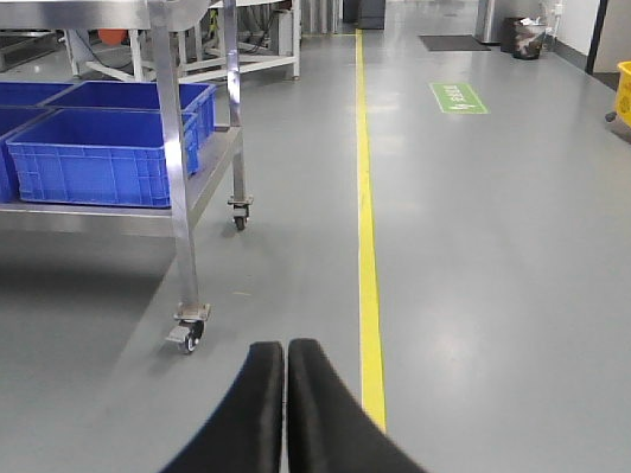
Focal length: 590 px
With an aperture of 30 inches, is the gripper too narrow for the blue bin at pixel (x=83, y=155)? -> Nope.
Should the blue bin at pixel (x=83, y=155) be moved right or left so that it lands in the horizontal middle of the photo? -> right
